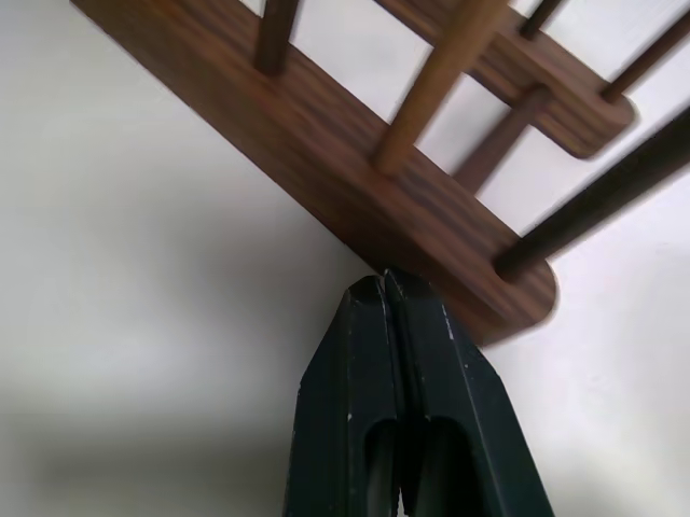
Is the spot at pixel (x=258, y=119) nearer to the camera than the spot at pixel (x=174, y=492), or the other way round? spot at pixel (x=174, y=492)
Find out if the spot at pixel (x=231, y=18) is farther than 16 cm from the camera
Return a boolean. False
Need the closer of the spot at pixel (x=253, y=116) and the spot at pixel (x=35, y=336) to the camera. spot at pixel (x=35, y=336)
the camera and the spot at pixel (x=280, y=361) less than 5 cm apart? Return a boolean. False
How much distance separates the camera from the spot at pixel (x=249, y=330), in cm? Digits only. 10
